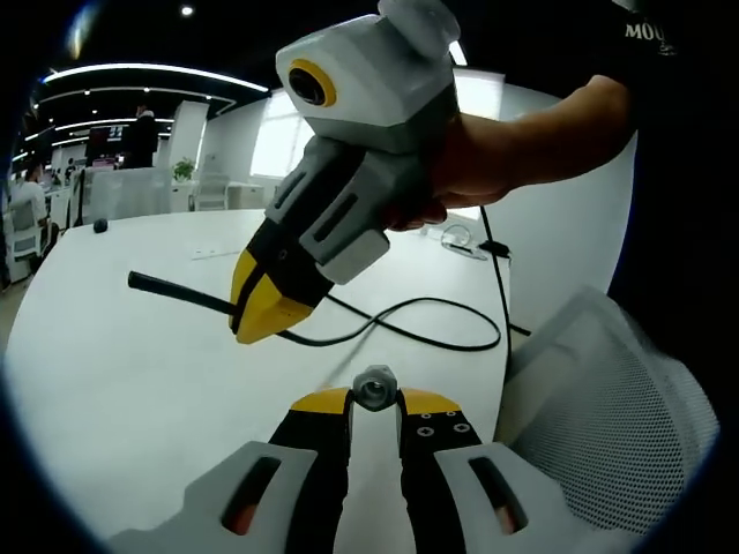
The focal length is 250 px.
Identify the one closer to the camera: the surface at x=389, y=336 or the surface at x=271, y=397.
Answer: the surface at x=271, y=397
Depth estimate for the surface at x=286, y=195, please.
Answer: 128 millimetres
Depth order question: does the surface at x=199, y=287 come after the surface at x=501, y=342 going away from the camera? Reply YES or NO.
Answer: NO
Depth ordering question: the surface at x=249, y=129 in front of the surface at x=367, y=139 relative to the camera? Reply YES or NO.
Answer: NO
